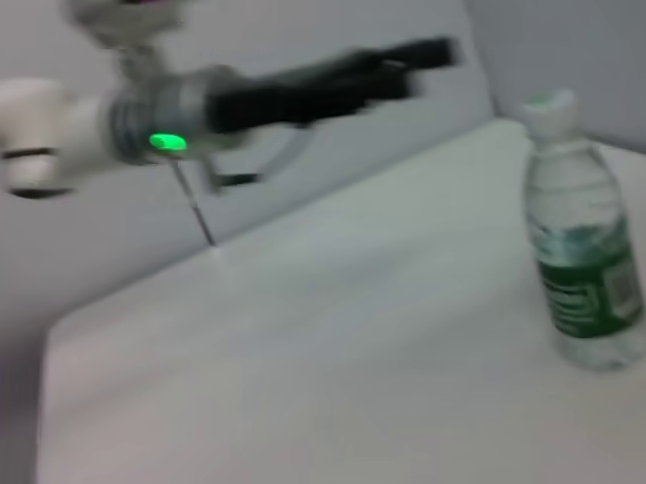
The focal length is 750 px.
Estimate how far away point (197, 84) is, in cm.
46.9
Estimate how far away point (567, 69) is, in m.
0.815
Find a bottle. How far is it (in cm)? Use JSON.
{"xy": [581, 250], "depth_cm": 43.4}
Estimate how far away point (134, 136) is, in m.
0.485
